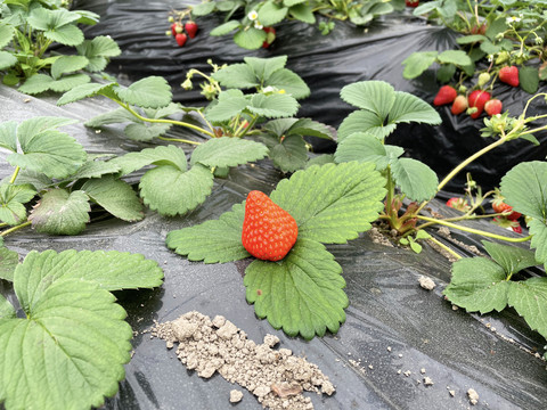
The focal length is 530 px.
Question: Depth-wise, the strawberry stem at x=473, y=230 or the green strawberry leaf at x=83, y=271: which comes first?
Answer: the green strawberry leaf

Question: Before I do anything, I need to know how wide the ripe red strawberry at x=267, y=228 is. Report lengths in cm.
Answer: 3.3 cm

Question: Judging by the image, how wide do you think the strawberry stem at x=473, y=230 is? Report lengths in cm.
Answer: 0.3 cm

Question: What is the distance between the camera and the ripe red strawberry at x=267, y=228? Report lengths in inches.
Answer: 12.3 in

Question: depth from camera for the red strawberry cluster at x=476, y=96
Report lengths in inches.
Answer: 23.9 in

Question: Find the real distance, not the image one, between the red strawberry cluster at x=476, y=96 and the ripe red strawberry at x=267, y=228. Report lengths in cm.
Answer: 40.3 cm

